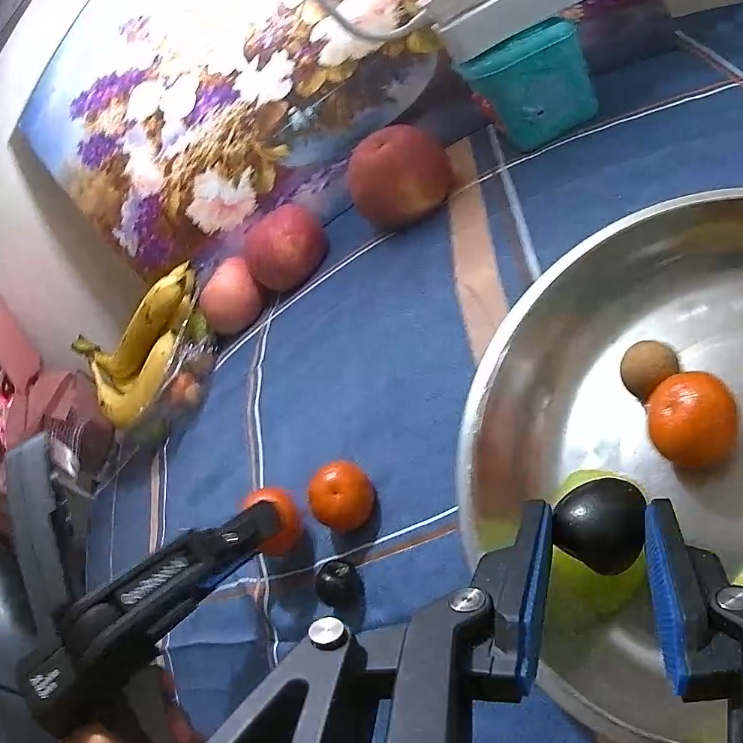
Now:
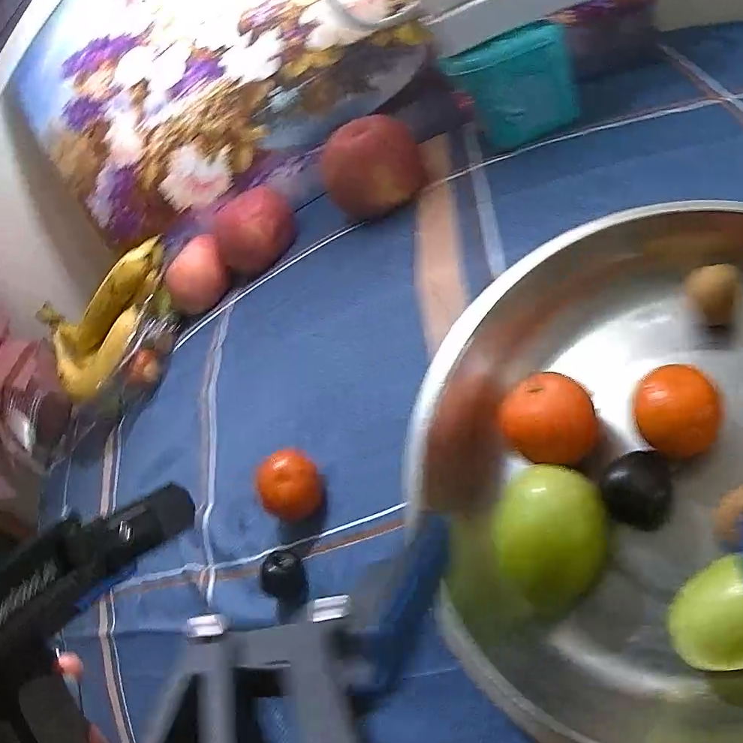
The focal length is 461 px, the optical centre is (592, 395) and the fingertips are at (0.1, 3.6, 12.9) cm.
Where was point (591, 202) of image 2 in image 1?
[621, 196]
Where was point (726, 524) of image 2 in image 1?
out of view
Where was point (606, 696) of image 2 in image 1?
[664, 689]
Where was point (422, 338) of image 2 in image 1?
[466, 342]
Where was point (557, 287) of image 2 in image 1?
[595, 285]
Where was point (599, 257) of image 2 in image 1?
[634, 251]
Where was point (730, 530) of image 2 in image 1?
out of view
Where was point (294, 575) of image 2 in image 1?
[350, 583]
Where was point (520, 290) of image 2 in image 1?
[558, 291]
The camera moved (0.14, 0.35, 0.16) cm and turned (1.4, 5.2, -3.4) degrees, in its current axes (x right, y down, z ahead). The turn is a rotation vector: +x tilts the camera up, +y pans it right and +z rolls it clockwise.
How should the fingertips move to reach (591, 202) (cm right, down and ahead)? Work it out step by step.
Match in image 1: (621, 196)
Lens distortion: small
With the camera's turn undone = (621, 196) rotated by (-1.4, -5.2, 3.4) degrees = (590, 211)
Shift in y = 211 - 202 = 9 px, too small to triangulate
Depth by eye ~ 25.8 cm
Right of the camera ~ -0.1 cm
Down from the camera ~ -11.5 cm
Offset = (right, down, depth) - fingertips = (-0.1, -11.5, 25.8) - (0.1, 3.6, 12.9) = (-0.2, -15.1, 12.9) cm
If I closed now, would that point be between the fingertips? no
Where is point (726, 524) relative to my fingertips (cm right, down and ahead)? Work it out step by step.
Match in image 1: out of view, so can't triangulate
Depth by eye ~ 15.9 cm
Right of the camera ~ 4.9 cm
Down from the camera ~ 4.8 cm
Offset = (right, down, depth) - fingertips = (4.9, 4.8, 15.9) - (0.1, 3.6, 12.9) = (4.8, 1.2, 3.0) cm
If I closed now, would that point be between the fingertips? no
